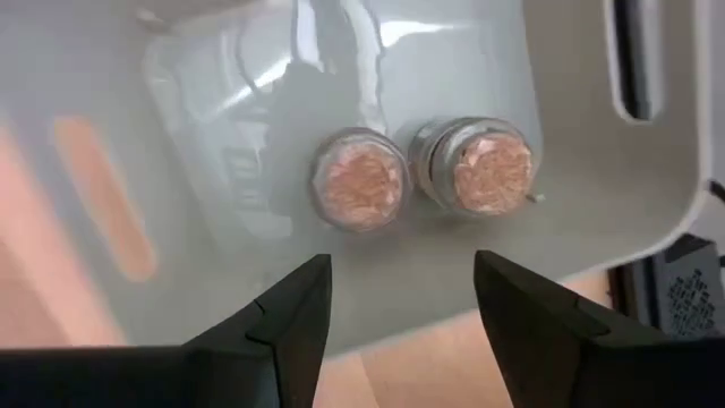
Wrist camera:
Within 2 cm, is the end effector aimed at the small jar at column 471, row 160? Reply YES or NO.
NO
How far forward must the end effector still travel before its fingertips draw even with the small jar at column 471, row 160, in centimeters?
Around 3.1 cm forward.
